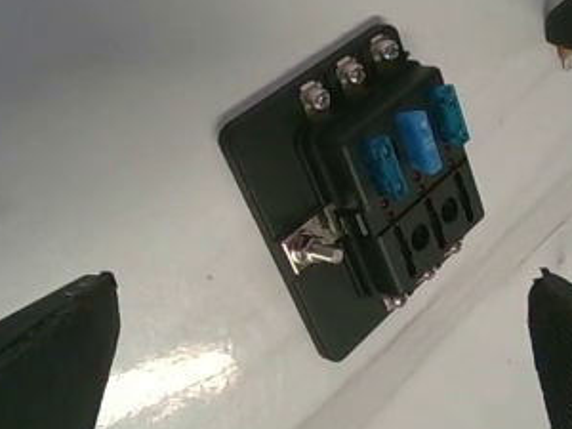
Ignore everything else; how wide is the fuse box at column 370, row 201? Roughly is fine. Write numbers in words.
sixty-nine millimetres

